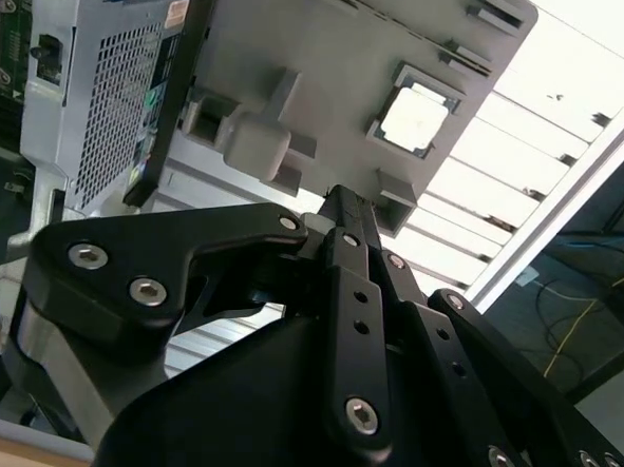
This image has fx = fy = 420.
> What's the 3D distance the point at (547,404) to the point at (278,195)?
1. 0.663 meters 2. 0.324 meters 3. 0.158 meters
2. 0.324 meters
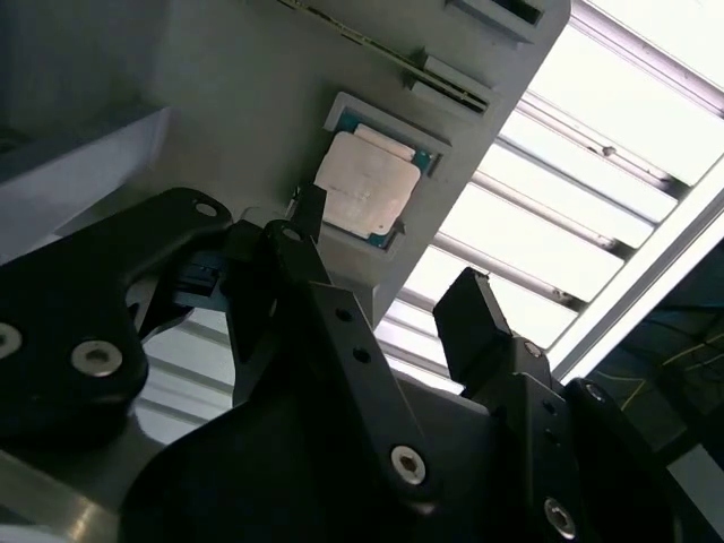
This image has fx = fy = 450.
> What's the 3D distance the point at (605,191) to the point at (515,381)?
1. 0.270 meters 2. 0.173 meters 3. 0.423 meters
2. 0.173 meters
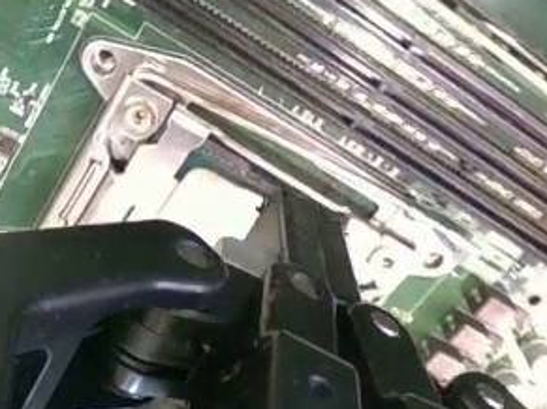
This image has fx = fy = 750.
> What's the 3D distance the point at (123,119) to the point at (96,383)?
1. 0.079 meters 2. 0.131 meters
1. 0.079 meters
